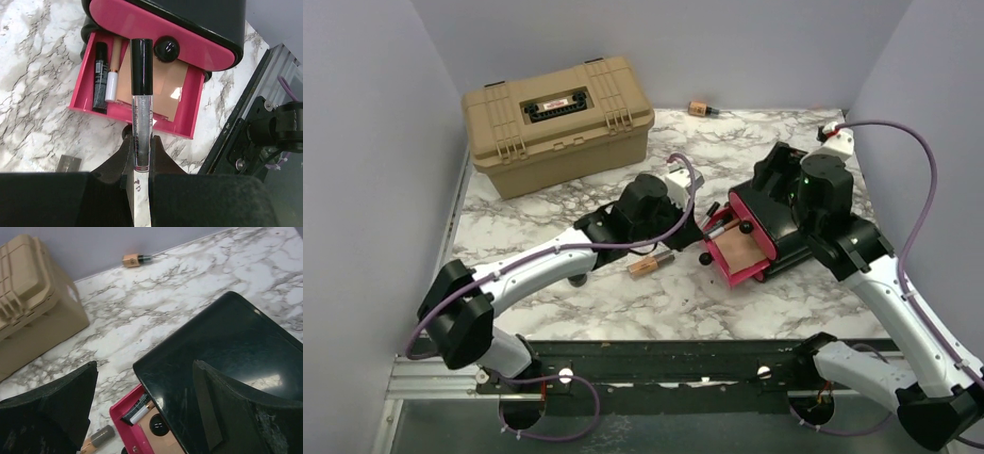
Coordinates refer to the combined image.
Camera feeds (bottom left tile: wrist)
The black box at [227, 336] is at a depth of 0.250 metres.
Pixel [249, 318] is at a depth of 0.248 metres.
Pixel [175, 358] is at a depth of 0.263 metres.
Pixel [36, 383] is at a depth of 0.552 metres.
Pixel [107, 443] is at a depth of 0.427 metres.
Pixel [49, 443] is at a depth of 0.080 metres.
